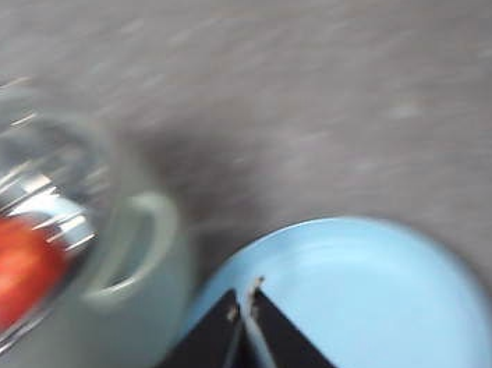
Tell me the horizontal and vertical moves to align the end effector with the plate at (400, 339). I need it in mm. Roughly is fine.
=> Right: 99 millimetres, down: 162 millimetres
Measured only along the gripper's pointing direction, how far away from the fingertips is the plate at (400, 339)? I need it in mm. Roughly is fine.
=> Approx. 218 millimetres
